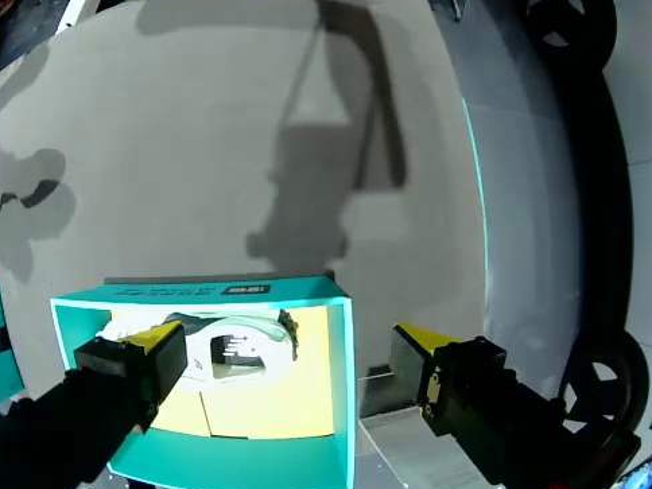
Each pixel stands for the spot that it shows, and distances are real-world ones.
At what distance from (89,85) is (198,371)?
553 millimetres

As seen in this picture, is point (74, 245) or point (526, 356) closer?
point (74, 245)

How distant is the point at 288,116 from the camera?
39.7 centimetres

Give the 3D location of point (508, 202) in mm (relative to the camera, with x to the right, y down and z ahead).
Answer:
(1053, -218, 1382)

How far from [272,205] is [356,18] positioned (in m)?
0.39

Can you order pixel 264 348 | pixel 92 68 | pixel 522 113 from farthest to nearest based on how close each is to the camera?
1. pixel 522 113
2. pixel 92 68
3. pixel 264 348

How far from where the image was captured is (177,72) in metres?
0.37

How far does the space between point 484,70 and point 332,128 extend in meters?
1.66

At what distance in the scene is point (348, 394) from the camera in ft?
0.92

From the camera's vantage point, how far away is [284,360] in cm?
30.8

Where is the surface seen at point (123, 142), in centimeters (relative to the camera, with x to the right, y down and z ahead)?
(-33.4, -16.6, 36.3)

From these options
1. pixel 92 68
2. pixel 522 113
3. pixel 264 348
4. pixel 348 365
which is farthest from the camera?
pixel 522 113

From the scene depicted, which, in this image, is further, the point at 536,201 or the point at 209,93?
the point at 536,201

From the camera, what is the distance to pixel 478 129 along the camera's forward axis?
1.35m

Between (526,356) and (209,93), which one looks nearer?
(209,93)

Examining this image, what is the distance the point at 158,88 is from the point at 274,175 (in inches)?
10.39

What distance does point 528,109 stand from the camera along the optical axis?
4.610 ft

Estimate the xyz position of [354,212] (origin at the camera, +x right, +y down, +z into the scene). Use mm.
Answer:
(43, -47, 415)

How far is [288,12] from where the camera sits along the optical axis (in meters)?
0.39

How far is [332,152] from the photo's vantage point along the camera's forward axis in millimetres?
408

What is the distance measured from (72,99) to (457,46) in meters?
1.92

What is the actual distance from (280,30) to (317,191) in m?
0.30

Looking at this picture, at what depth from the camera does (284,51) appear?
0.39 meters
